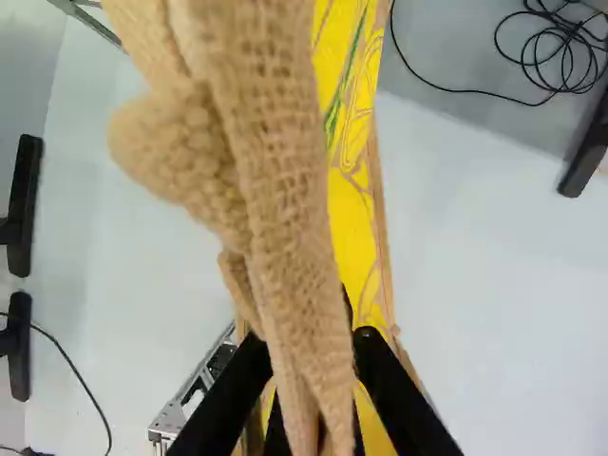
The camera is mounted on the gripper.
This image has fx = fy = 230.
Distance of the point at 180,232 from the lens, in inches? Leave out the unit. 35.7
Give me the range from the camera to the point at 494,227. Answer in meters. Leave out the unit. 0.840
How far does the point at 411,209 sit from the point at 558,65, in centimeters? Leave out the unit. 69.2
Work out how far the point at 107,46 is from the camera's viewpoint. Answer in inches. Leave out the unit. 31.2
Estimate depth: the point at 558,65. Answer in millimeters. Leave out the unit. 732
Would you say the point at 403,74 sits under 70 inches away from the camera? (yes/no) yes
